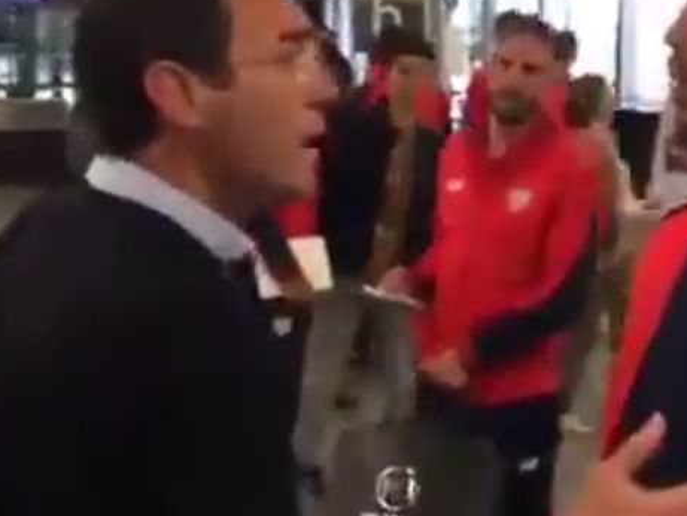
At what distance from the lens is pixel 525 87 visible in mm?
4092

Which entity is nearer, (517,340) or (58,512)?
(58,512)

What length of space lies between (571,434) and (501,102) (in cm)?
309

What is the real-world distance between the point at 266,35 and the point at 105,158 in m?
0.15

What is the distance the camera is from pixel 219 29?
4.64ft

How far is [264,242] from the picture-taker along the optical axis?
7.30ft

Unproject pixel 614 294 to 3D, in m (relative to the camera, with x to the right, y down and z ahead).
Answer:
(1.06, 0.14, 7.78)

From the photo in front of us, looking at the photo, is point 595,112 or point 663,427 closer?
point 663,427

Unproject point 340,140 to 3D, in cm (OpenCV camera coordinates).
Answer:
(-1, -40, 683)

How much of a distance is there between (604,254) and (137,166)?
196 inches

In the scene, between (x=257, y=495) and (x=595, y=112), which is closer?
(x=257, y=495)

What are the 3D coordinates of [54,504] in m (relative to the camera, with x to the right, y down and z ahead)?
(-0.18, 0.15, 1.27)

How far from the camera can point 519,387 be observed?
3982mm

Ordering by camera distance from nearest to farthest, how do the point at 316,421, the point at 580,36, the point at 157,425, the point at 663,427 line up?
1. the point at 157,425
2. the point at 663,427
3. the point at 316,421
4. the point at 580,36

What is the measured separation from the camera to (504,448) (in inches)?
157

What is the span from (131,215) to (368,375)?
6.25 m

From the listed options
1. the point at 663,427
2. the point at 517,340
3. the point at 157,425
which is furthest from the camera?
the point at 517,340

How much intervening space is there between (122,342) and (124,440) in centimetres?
6

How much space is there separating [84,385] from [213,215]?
191mm

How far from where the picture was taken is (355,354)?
25.3 ft

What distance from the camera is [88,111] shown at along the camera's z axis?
1446 mm

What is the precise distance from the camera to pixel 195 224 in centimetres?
138

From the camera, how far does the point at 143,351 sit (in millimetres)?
1257
